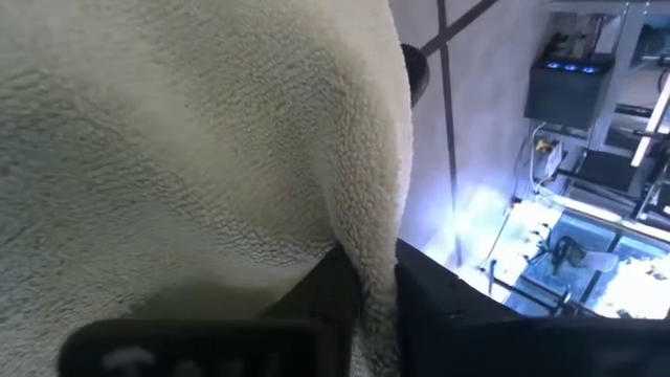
> Compare the depth of pixel [459, 225] and the pale green towel at [374, 236]; which is closer to the camera? Answer in JSON.
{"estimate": "pale green towel at [374, 236]"}
> What distance is there between pixel [459, 225] and the pale green towel at [374, 236]? Give it in metres. Answer in JSON.
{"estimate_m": 2.84}
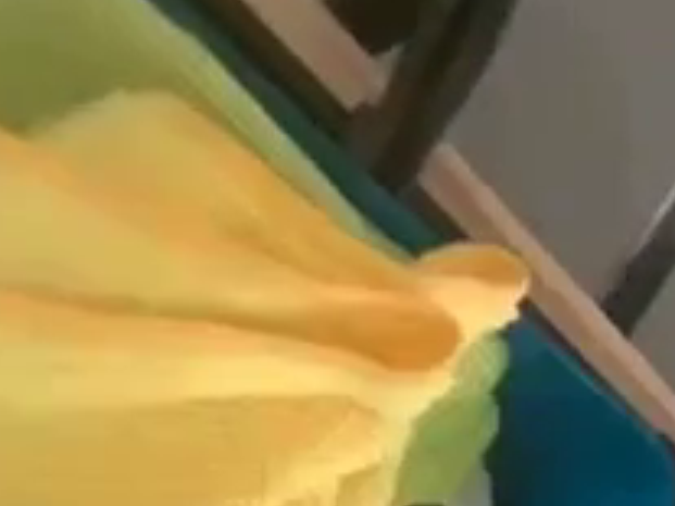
> Compare the depth of pixel [324, 83] and pixel [562, 171]; which is closer to the camera? Answer in JSON.
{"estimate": "pixel [324, 83]"}
> What distance is there between pixel [562, 171] and pixel [542, 272]? Give it in metres. Answer in JSON.
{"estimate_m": 1.07}
